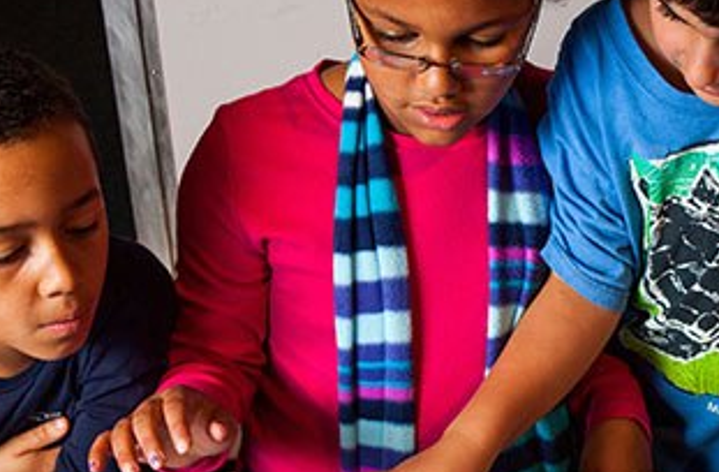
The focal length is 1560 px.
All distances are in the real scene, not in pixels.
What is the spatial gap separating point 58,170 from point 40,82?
0.09 m

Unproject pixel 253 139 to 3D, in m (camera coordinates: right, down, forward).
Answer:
(-0.09, -0.08, 1.34)

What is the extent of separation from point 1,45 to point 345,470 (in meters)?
0.47

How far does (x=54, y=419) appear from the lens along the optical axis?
52.2 inches

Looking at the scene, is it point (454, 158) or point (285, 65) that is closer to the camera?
point (454, 158)

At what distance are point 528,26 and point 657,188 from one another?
0.57 ft

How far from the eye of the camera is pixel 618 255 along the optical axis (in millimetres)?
1254

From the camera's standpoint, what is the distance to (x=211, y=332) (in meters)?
1.34

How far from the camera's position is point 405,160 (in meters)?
1.32

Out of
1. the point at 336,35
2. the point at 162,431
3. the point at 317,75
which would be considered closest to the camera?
the point at 162,431

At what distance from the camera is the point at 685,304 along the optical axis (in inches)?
50.7

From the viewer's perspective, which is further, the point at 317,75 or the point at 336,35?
the point at 336,35

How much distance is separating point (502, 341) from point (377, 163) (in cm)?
19

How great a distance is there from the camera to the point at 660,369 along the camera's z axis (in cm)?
135

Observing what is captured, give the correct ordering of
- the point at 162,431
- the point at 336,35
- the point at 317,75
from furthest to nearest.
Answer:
the point at 336,35
the point at 317,75
the point at 162,431

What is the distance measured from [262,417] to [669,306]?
15.3 inches

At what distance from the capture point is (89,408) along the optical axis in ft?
4.32

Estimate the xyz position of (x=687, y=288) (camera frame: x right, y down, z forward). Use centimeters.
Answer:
(27, 4, 128)

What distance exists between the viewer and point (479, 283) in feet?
4.43

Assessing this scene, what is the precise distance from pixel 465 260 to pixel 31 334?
37 centimetres

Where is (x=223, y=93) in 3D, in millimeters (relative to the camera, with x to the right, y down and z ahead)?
(-203, -213, 2393)

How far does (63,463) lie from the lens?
1288 mm

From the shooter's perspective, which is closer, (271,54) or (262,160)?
(262,160)
